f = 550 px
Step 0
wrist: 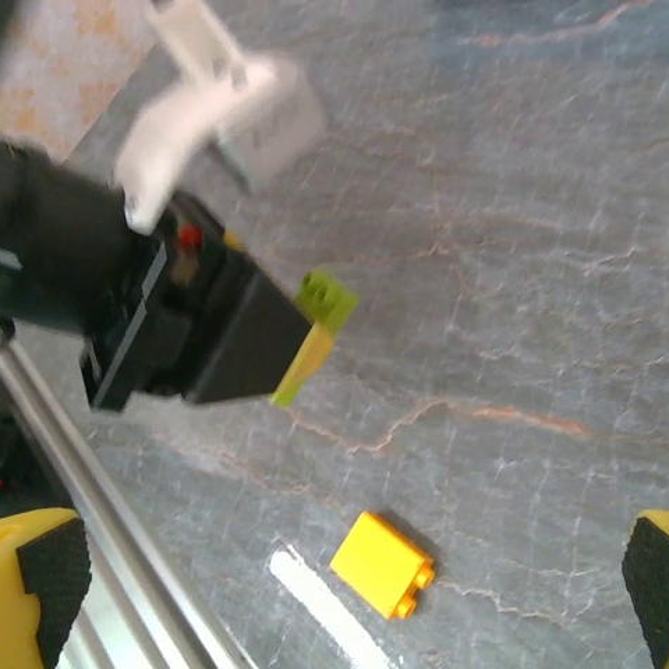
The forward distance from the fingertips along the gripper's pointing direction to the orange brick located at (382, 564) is 4.4 inches.
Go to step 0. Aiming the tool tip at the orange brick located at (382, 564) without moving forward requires 0.5 inches right and 5.4 inches down.
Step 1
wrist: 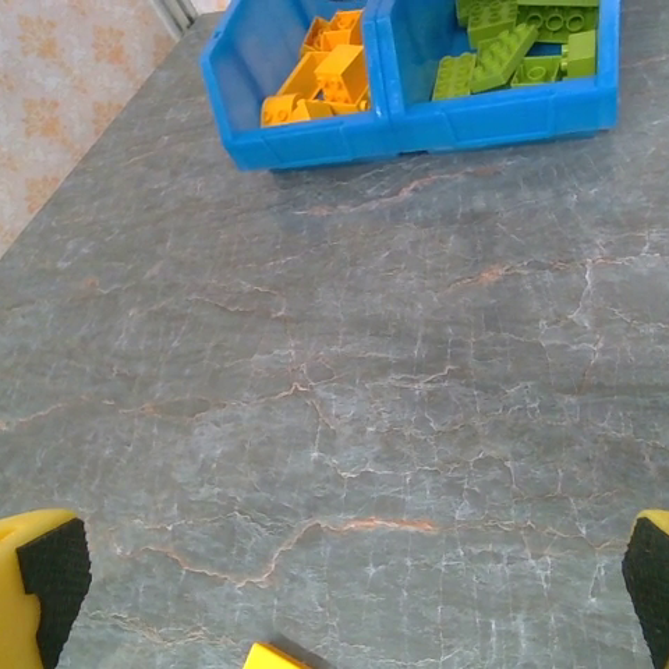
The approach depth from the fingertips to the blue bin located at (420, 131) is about 14.1 inches.
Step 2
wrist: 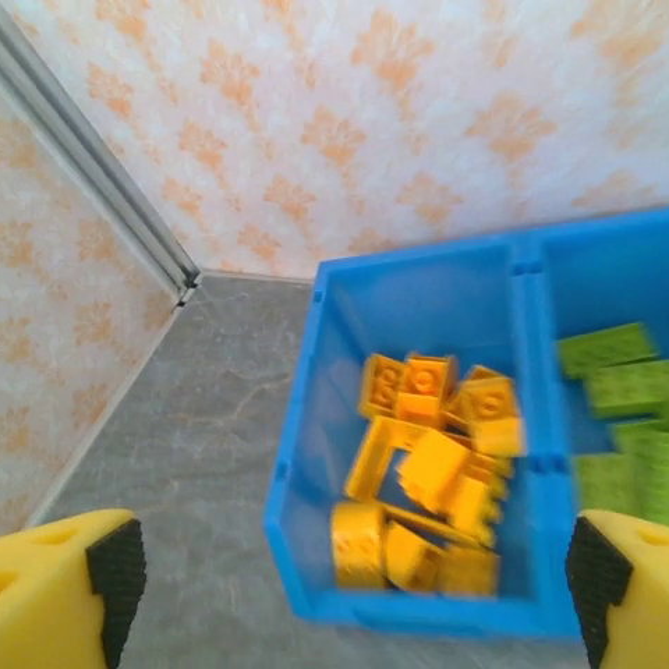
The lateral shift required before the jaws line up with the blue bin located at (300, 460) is 1.3 inches left.
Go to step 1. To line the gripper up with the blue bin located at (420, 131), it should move 1.9 inches right and 1.1 inches up.
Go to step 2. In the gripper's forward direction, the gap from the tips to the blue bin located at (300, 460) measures 7.7 inches.
